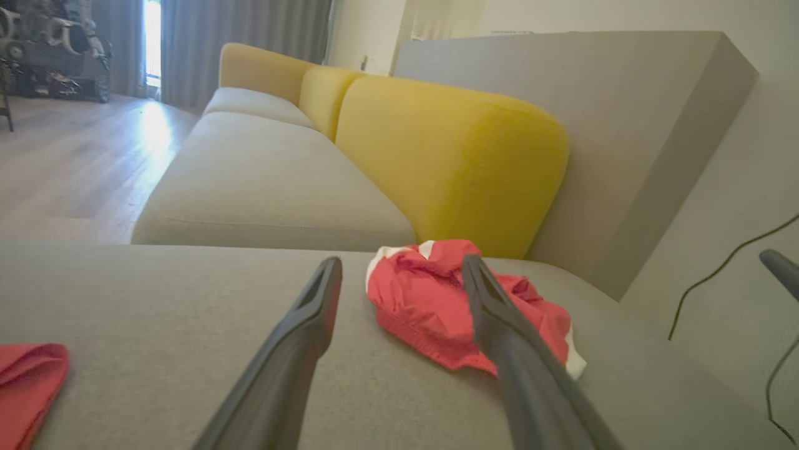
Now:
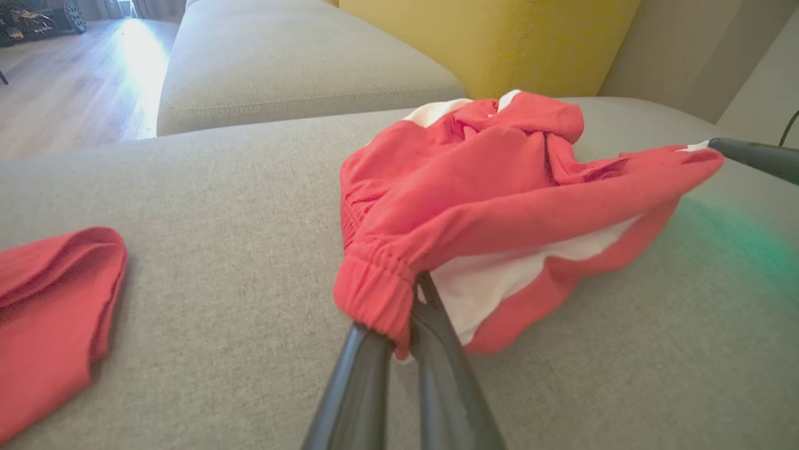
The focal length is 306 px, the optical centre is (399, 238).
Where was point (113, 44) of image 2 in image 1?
[129, 119]
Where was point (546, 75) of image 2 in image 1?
[481, 236]
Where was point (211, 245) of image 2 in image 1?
[139, 371]
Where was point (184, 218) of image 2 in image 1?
[125, 340]
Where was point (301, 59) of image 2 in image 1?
[282, 191]
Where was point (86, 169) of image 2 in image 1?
[59, 272]
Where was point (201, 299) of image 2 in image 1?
[114, 420]
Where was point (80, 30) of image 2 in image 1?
[102, 100]
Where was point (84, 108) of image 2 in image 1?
[77, 171]
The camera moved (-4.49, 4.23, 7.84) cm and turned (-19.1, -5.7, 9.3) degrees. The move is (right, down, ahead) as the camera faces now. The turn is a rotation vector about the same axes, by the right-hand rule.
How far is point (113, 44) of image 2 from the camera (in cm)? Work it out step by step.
Same point in image 1: (129, 119)
Lens distortion: too large to triangulate
Depth ≈ 184.7 cm
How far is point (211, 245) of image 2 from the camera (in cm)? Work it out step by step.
Same point in image 1: (139, 371)
Lens distortion: too large to triangulate
Depth ≈ 18.0 cm
